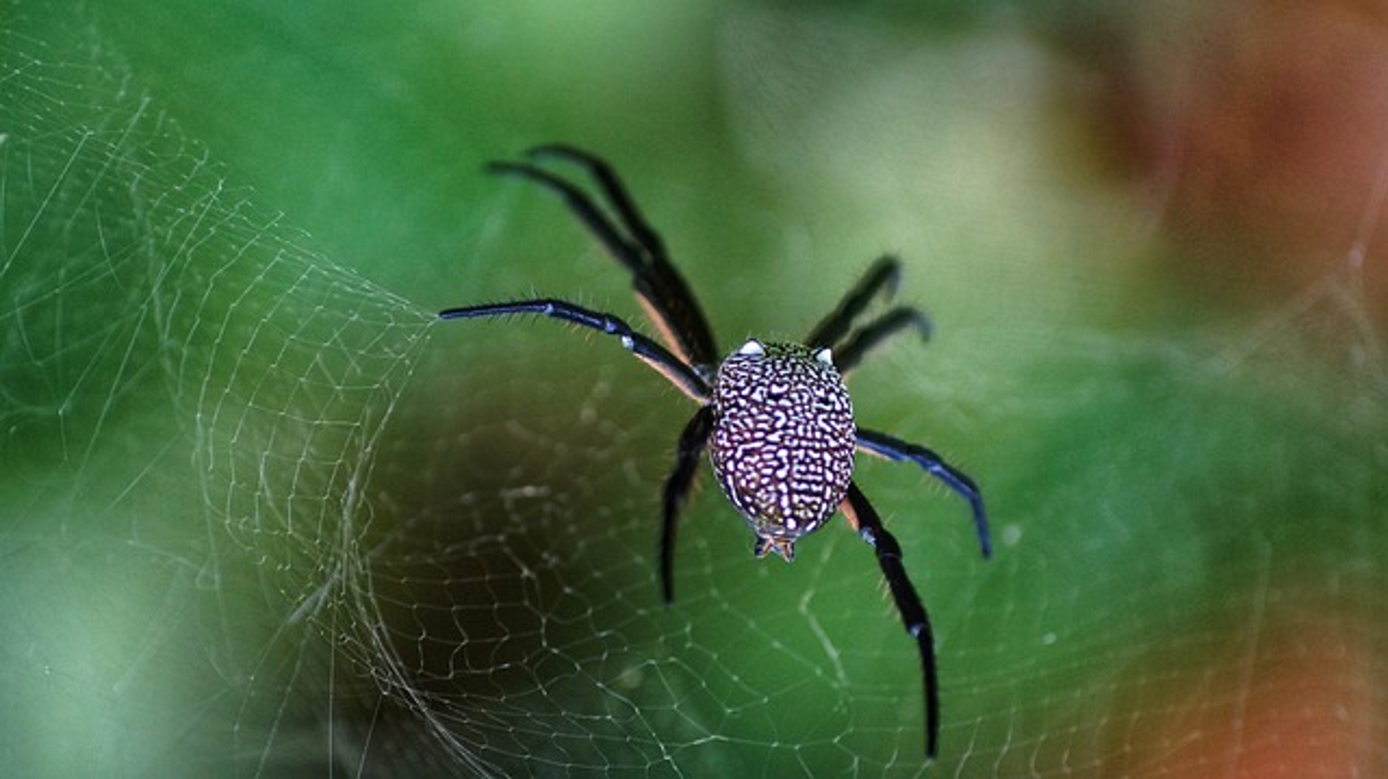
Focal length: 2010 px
Prompt: What's the distance between the point at (126, 415) and the spider near (753, 400)?
A) 4.1 cm B) 2.6 cm
Response: A

Prompt: What is the Euclidean distance between the point at (40, 215) and the point at (68, 435)?
A) 1.6 cm B) 2.6 cm
Response: A

Prompt: For this image, determine the depth of the spider near (753, 400).
A) 75.5 cm B) 22.2 cm C) 12.0 cm D) 40.9 cm
Response: C

Prompt: How far from the camera would you say the point at (126, 415) is?
A) 24.2 cm B) 84.5 cm C) 13.0 cm D) 45.3 cm
Response: C

Prompt: Which of these two is further from the camera: the point at (40, 215), the point at (489, 113)?
A) the point at (40, 215) B) the point at (489, 113)
Response: B

Prompt: Can you tell how far the point at (68, 435) is from the camera?
A) 7.8 cm B) 4.7 cm C) 13.0 cm D) 21.6 cm
Response: C

